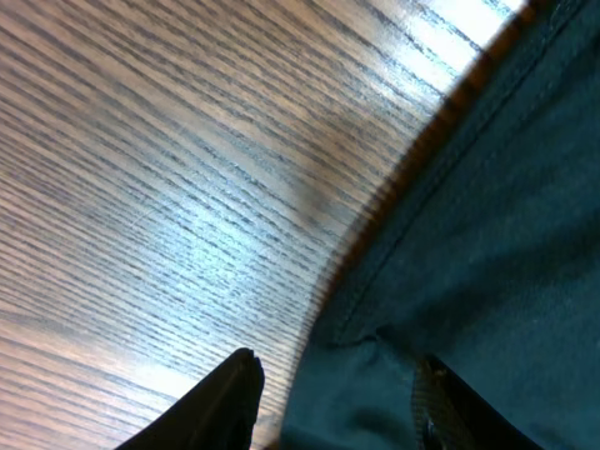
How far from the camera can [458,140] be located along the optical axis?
100mm

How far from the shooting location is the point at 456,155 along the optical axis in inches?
4.04

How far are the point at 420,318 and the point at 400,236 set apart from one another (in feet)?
0.106

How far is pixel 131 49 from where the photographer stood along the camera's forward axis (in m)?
0.099

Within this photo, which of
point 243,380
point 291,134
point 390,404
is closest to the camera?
point 243,380

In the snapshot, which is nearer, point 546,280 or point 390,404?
point 546,280

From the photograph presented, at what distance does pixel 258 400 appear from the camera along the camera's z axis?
0.100 meters

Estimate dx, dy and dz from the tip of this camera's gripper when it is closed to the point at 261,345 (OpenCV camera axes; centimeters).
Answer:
(-2.1, 0.8, 4.8)

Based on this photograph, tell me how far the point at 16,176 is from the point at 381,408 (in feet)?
0.462

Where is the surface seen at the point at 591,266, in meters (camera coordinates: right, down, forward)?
(0.089, 0.013, 0.115)

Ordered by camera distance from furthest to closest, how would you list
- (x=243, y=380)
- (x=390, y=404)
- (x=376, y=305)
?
1. (x=390, y=404)
2. (x=376, y=305)
3. (x=243, y=380)

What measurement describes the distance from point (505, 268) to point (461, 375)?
4.8cm

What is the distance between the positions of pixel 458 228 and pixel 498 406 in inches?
3.34

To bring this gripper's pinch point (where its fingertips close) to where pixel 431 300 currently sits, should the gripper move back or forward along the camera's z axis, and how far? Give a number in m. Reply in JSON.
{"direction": "forward", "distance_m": 0.032}

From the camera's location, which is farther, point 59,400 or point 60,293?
point 59,400

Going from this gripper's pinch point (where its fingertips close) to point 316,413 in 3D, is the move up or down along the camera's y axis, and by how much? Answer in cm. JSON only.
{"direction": "down", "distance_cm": 3.9}

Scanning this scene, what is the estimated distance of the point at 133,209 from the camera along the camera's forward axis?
0.120 metres

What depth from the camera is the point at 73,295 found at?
5.43 inches

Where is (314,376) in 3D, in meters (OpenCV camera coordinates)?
(0.005, 0.054, 0.145)

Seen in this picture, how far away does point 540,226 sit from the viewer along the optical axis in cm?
11.1

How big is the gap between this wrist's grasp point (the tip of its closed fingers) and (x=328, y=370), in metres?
0.051

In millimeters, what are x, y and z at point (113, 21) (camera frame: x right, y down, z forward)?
(-42, -46, 96)

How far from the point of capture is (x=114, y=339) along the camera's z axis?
146mm

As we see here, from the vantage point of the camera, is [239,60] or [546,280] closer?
[239,60]

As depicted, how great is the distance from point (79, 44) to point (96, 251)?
0.059 metres

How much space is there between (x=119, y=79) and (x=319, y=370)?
108 millimetres

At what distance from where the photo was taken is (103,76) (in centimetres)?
10.3
